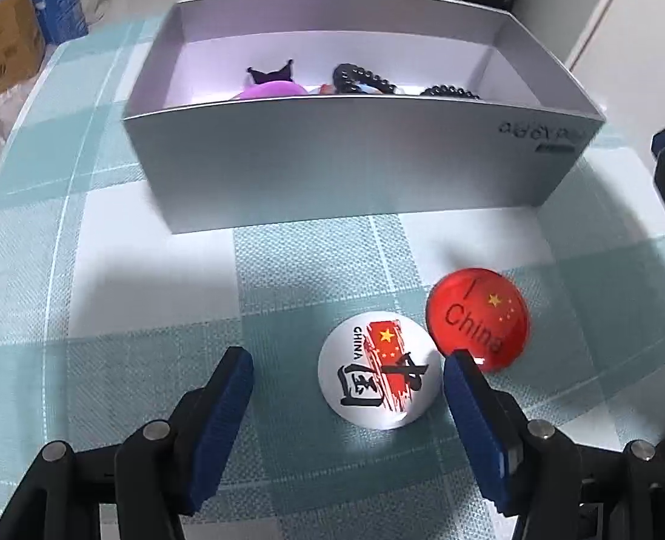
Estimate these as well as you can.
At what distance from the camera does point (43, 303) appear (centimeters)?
12.4cm
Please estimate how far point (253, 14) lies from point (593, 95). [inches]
20.2in
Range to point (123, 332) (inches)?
4.9in
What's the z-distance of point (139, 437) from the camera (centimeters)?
7.0cm
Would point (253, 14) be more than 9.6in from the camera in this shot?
No
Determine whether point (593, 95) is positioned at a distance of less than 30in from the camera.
Yes
